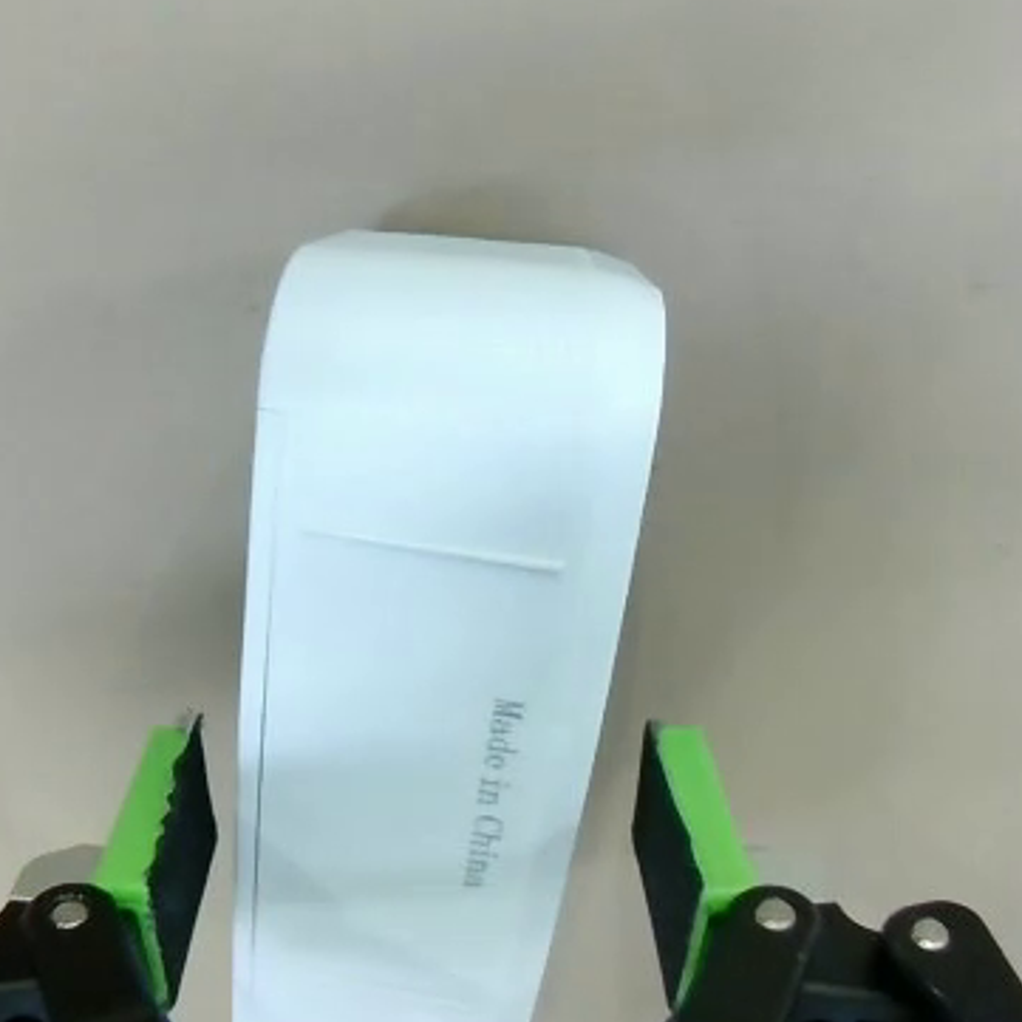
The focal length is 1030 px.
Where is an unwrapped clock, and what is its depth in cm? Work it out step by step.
Pixel: (445, 706)
Endpoints: (242, 646), (611, 678)
Size in pixels = sqrt((611 - 242)^2 + (678 - 646)^2) = 370 px
Actual size ≈ 4.6 cm
Depth = focal length * actual size / size in pixels = 1030 * 4.6 / 370 = 12.8 cm
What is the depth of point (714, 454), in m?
0.181
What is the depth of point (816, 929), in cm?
9.1
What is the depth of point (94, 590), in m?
0.209
